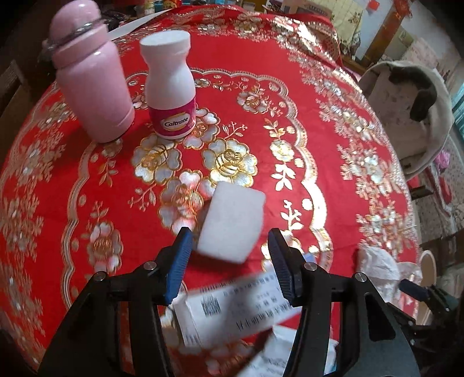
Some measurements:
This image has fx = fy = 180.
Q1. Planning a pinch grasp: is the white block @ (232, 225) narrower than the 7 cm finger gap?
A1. yes

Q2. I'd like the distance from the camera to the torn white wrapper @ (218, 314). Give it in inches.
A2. 4.2 in

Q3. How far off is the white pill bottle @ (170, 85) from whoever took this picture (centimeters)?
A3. 12.3 cm

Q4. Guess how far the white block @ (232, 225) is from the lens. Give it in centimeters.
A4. 12.5 cm

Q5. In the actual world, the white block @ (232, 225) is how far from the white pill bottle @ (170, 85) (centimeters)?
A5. 12.2 cm

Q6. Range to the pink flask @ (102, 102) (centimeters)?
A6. 12.4 cm

